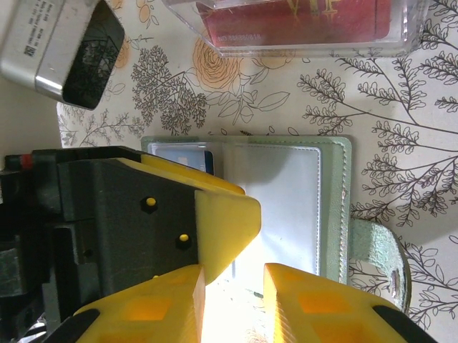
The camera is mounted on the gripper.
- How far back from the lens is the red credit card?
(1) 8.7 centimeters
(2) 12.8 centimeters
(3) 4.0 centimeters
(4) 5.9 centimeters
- (2)
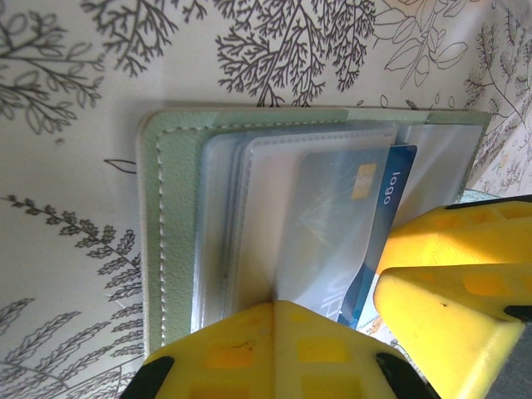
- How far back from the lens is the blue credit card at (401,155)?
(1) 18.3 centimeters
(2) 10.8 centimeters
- (2)
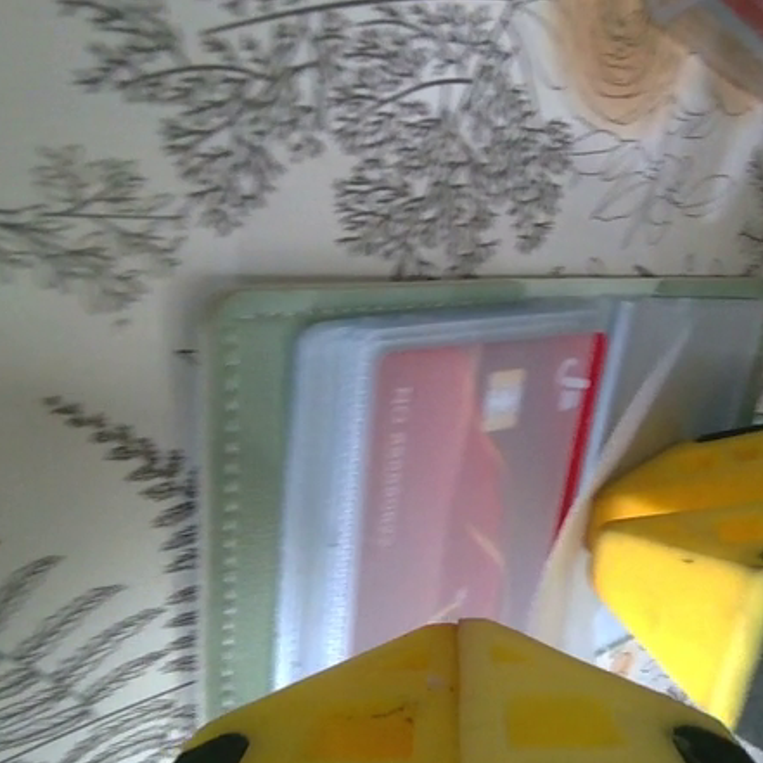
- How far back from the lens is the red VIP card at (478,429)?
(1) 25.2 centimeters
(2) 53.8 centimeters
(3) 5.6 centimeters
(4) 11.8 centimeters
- (4)
